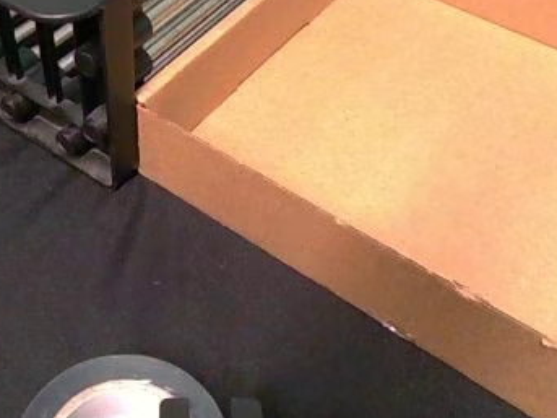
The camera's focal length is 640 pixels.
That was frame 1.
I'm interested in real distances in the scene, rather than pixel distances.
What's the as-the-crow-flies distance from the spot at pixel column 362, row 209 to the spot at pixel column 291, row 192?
0.056 m
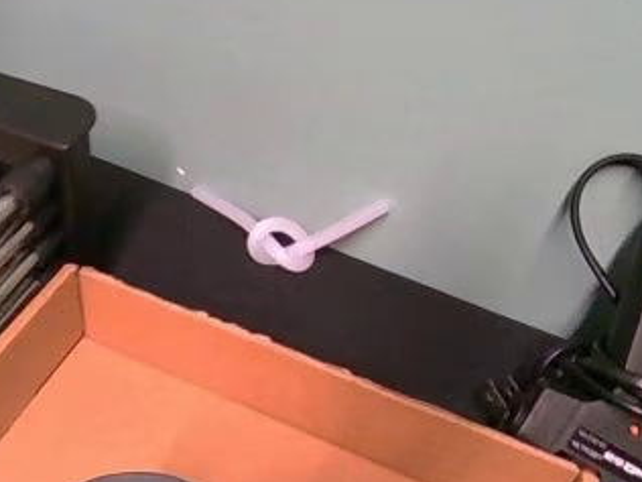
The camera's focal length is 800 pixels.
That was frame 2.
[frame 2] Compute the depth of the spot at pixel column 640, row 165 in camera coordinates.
0.295 m
